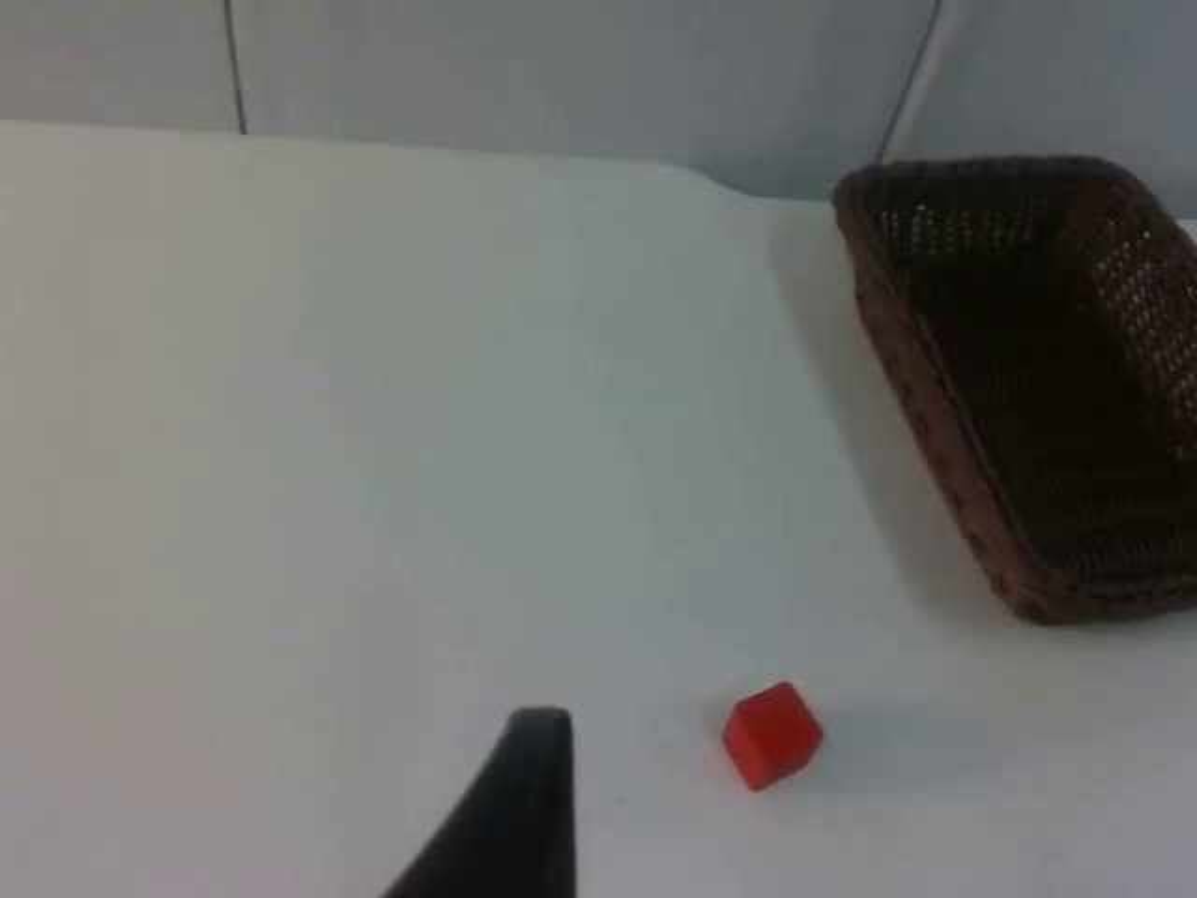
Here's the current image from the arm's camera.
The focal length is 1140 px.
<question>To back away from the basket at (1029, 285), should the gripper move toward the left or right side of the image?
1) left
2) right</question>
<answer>1)</answer>
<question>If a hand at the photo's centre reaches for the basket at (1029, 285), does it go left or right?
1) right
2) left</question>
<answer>1)</answer>
